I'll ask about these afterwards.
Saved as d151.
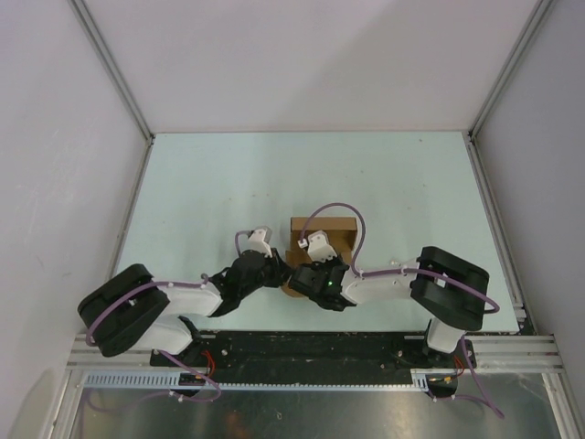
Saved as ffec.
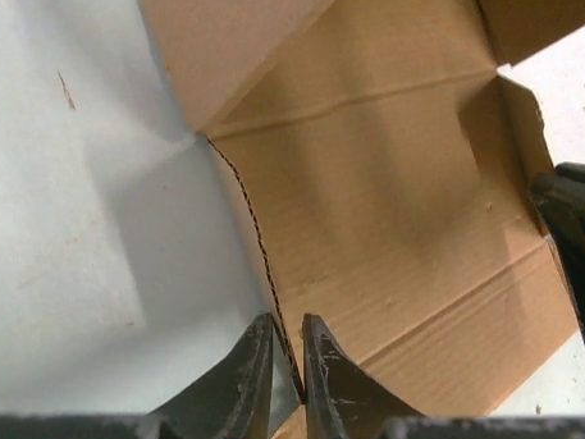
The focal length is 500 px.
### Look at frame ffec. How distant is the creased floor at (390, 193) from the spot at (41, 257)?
12.3 centimeters

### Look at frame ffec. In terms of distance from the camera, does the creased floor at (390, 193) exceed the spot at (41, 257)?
Yes

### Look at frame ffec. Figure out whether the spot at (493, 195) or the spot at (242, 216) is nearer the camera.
The spot at (242, 216)

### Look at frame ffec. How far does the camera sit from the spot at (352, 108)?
18.2 centimeters

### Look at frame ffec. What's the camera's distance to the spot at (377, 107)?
19.0 centimeters

